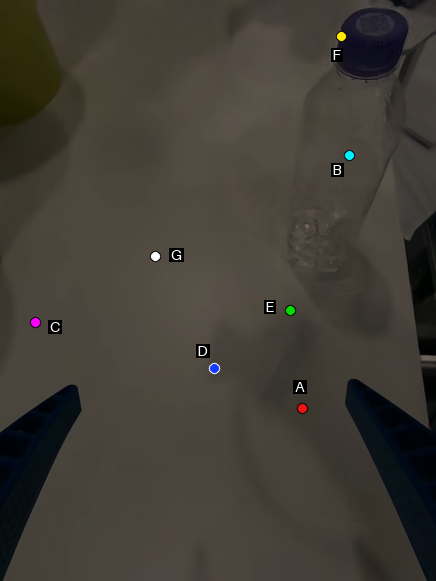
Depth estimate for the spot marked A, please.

11.8 in.

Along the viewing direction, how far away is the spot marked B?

8.3 in.

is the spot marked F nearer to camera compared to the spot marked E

Yes.

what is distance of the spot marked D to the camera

12.6 in.

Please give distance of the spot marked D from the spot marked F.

9.9 in.

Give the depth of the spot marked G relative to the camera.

14.6 in.

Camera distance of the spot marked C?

14.0 in.

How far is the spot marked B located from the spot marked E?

6.2 in.

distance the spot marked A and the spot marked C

10.6 in.

